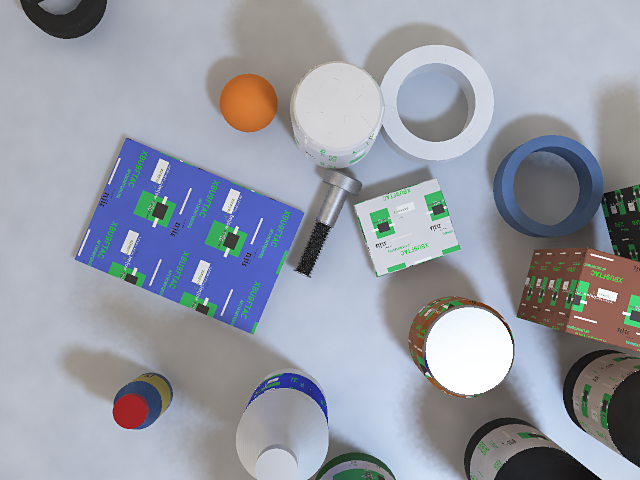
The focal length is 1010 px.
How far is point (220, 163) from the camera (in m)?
1.013
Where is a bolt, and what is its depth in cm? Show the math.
Position in the image: (327, 216)
Opposite edges: (301, 274), (346, 174)
Size in pixels = √((346 − 301)² + (274 − 174)²) = 110 px
Real size ≈ 10.7 cm
Distance = focal length × real size / size in pixels = 1010 × 10.7 / 110 = 98.2 cm
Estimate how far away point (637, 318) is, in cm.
81.0
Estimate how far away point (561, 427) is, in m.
1.009
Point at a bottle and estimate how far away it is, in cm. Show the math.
Position in the image: (142, 401)
Opposite edges: (125, 385), (158, 417)
Size in pixels = √((158 − 125)² + (417 − 385)²) = 46 px
Real size ≈ 4.2 cm
Distance = focal length × real size / size in pixels = 1010 × 4.2 / 46 = 92.2 cm
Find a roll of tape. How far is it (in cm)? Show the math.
Position in the image: (470, 87)
Opposite edges: (437, 45), (437, 163)
Size in pixels = 163 − 45 = 118 px
Real size ≈ 11.3 cm
Distance = focal length × real size / size in pixels = 1010 × 11.3 / 118 = 96.7 cm
